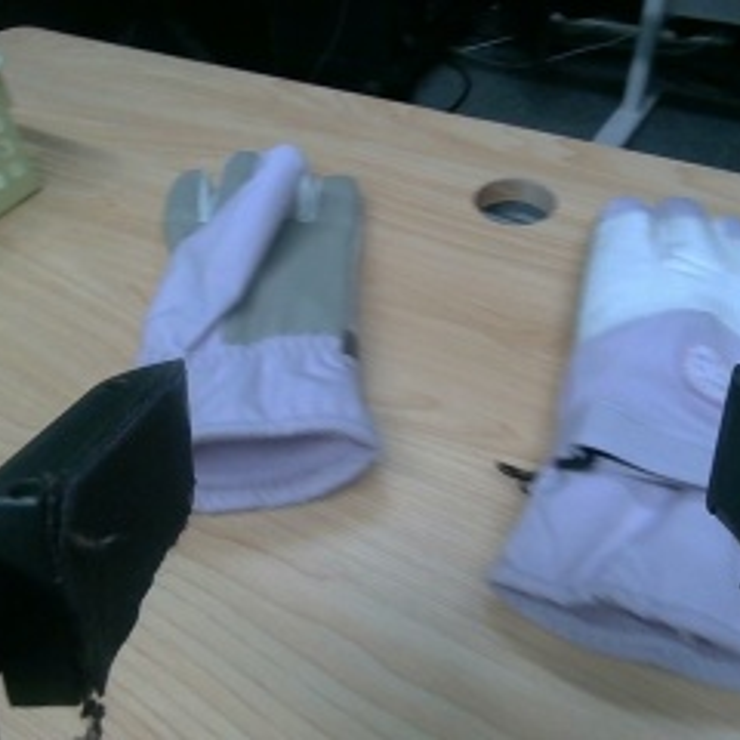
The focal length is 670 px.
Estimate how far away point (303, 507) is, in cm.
27.5
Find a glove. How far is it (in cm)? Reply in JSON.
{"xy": [257, 300], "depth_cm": 31.7}
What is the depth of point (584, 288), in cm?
32.0
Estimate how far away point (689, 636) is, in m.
0.199
